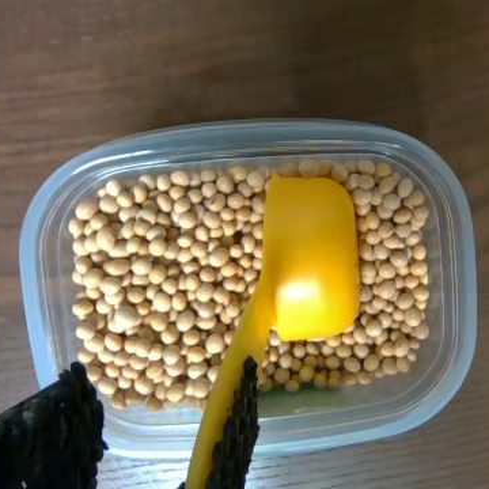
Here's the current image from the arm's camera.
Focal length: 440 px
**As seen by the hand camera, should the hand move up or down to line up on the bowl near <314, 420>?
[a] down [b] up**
a

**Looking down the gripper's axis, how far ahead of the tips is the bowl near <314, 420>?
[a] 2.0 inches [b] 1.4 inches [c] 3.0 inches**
a

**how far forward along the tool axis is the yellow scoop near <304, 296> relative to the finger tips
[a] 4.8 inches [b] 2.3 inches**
b

